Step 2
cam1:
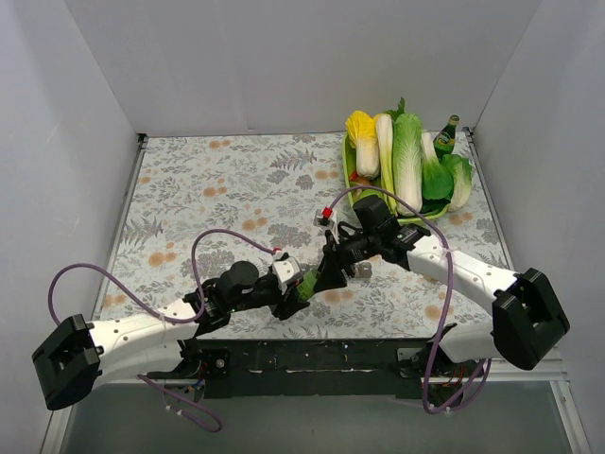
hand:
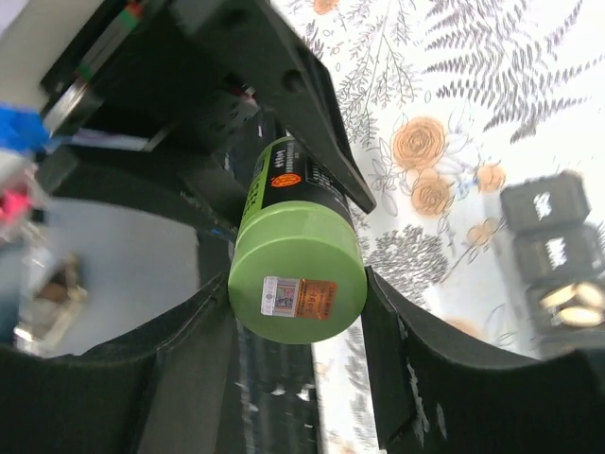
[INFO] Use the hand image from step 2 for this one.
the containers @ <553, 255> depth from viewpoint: 7.8 inches
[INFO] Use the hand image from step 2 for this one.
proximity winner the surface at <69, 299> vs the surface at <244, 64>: The surface at <244, 64>
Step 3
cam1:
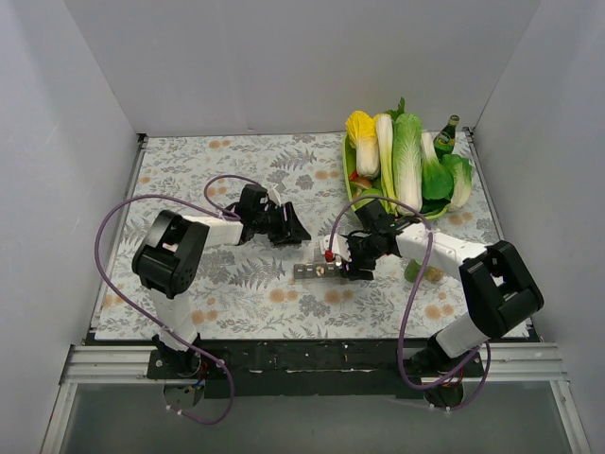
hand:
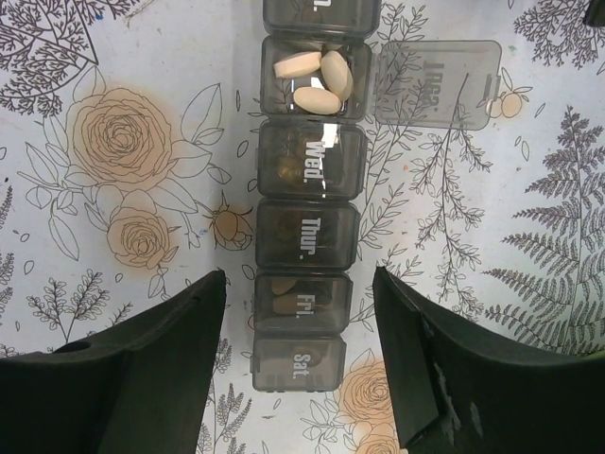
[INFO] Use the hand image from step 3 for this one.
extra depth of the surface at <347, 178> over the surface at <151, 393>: 2.2 inches
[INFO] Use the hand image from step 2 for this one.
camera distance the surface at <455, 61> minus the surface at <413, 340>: 7.2 inches
